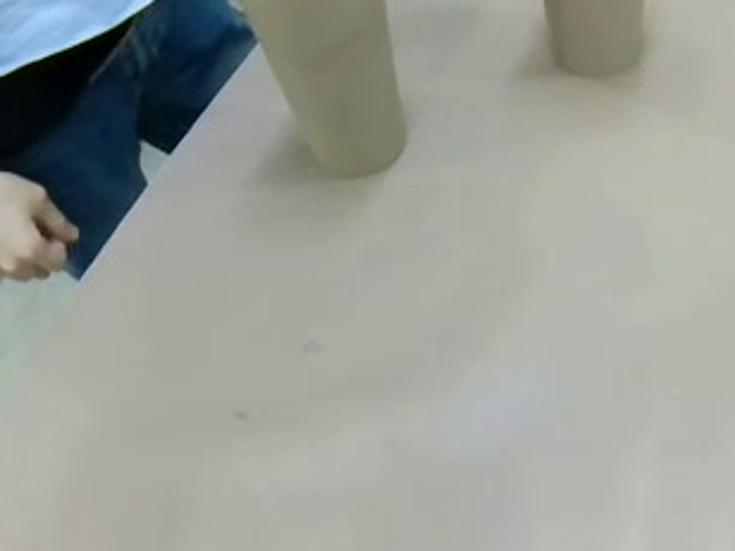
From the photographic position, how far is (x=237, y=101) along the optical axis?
66.6cm

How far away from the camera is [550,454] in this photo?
43.1cm

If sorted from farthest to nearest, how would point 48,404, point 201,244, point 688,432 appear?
1. point 201,244
2. point 48,404
3. point 688,432

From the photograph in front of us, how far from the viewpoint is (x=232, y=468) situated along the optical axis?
0.466 meters

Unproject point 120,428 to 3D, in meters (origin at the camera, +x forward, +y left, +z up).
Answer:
(0.499, 0.148, -0.090)

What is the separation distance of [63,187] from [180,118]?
0.201 metres

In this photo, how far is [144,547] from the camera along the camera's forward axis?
447 mm

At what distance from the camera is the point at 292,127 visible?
2.072 ft

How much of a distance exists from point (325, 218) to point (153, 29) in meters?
0.438

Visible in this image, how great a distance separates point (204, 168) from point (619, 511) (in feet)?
1.257

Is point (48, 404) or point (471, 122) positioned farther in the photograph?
point (471, 122)

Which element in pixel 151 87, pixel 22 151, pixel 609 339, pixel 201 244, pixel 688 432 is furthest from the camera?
pixel 151 87

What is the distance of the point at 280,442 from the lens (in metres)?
0.471

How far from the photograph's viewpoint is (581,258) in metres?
0.503

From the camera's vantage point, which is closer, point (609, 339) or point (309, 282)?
point (609, 339)

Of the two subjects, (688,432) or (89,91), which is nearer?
(688,432)

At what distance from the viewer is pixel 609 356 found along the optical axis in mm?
458

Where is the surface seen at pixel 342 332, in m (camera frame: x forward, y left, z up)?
(0.507, 0.015, -0.033)

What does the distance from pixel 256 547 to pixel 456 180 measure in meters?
0.268

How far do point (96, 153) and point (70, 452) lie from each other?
42.8 cm

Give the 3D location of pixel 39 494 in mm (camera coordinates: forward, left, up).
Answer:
(482, 198, -129)

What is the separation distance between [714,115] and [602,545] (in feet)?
1.023

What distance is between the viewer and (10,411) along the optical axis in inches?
20.70
